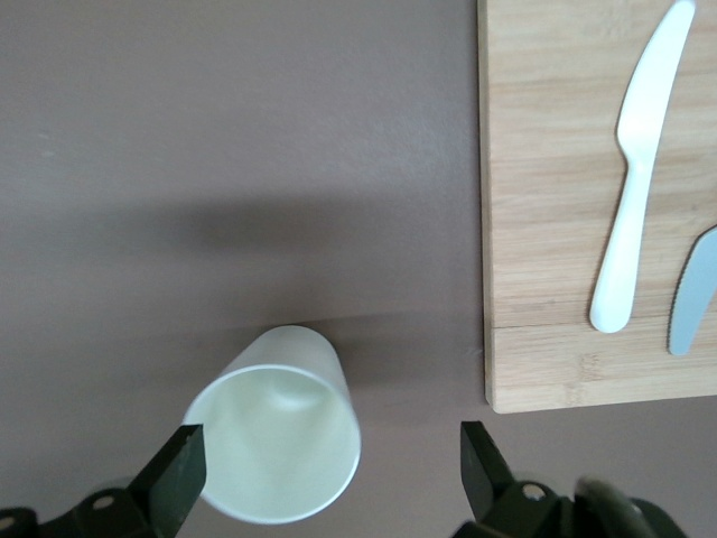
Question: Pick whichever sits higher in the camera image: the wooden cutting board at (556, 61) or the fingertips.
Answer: the wooden cutting board at (556, 61)

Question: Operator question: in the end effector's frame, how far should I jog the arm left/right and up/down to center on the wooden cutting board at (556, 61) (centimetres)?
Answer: right 11.3 centimetres, up 16.0 centimetres

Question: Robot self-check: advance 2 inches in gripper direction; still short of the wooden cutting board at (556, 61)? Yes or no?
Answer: yes

